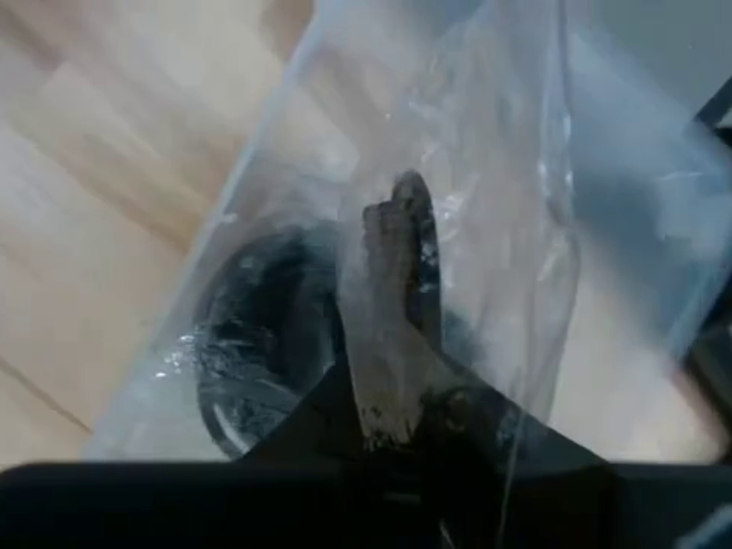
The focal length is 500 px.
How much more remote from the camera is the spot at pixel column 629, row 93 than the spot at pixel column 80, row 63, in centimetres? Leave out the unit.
7.2
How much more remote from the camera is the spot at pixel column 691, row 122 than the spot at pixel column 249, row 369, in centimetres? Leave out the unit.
7.5
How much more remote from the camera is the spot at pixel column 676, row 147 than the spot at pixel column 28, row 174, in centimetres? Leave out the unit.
8.2
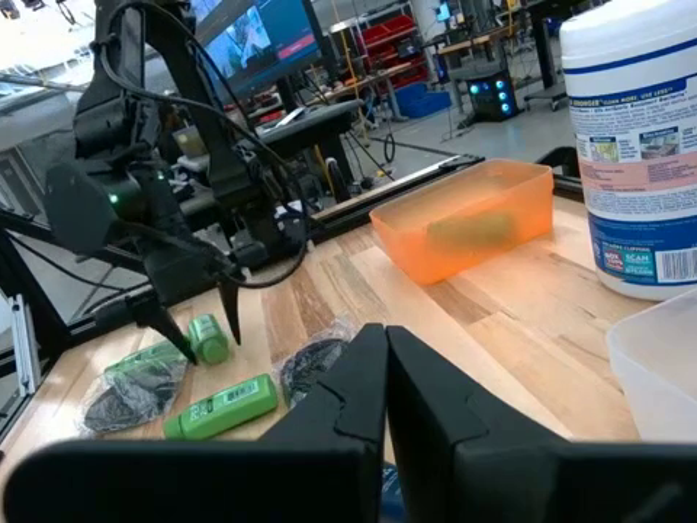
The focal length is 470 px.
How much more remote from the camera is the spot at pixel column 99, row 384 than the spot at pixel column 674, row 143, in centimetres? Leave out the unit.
24.4
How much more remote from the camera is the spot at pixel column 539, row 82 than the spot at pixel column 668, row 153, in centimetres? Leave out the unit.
409.6
